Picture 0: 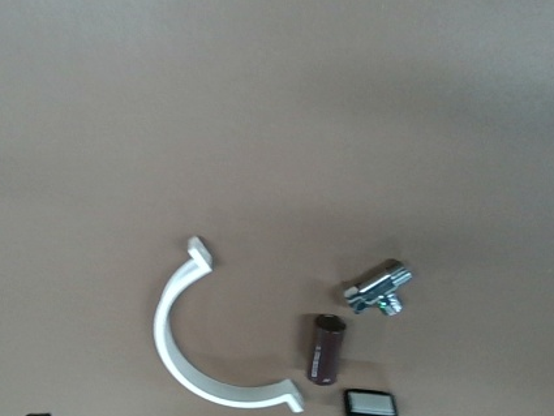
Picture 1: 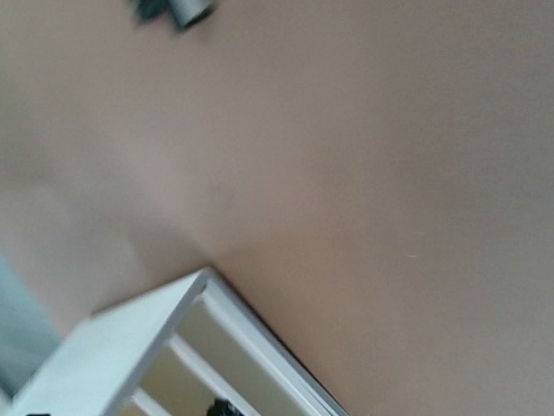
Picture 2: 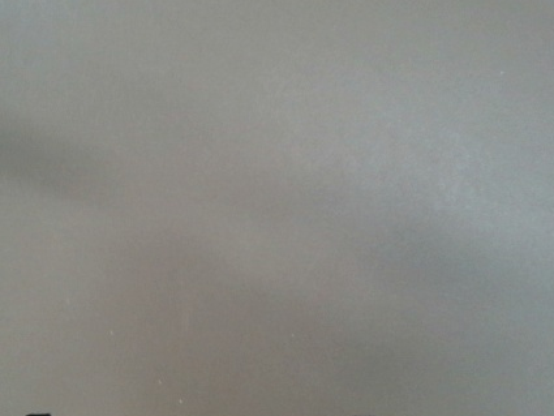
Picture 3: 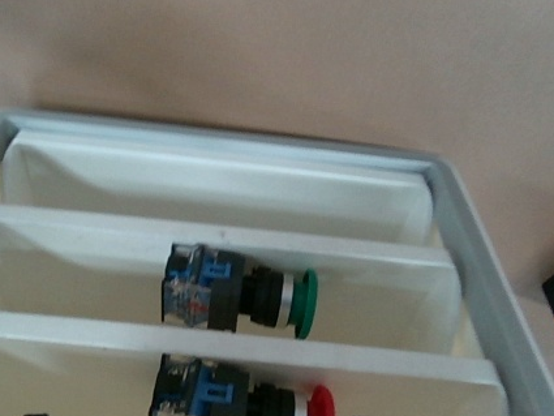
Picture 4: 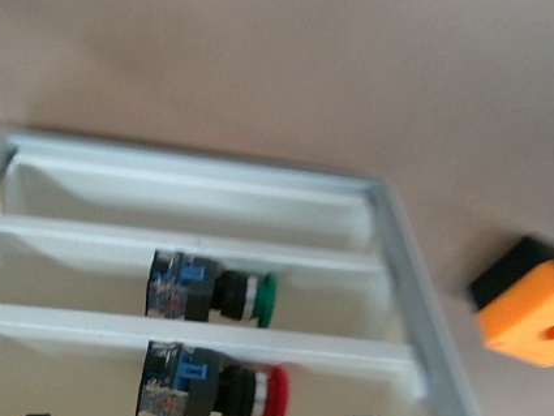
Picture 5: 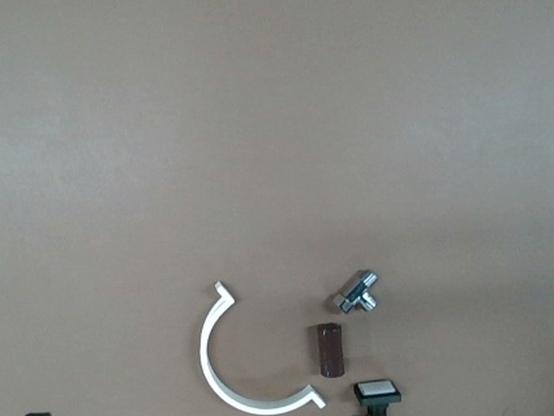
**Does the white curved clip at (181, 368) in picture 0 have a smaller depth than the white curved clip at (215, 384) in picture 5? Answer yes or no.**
yes

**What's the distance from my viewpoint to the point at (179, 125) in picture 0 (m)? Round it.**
0.41 m

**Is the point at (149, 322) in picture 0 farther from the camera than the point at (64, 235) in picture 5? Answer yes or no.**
no

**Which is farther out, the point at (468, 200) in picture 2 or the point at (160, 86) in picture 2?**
the point at (468, 200) in picture 2

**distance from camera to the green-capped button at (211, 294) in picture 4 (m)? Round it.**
0.30 m

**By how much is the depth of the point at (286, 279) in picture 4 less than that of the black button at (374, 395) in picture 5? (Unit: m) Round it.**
0.28 m

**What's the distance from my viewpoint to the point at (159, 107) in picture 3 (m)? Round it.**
0.31 m

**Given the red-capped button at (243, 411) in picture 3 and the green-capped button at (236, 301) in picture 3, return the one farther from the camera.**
the green-capped button

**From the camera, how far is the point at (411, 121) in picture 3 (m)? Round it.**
0.32 m

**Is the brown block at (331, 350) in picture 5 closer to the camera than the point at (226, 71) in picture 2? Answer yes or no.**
no

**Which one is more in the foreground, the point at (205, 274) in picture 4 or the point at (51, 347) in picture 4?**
the point at (51, 347) in picture 4

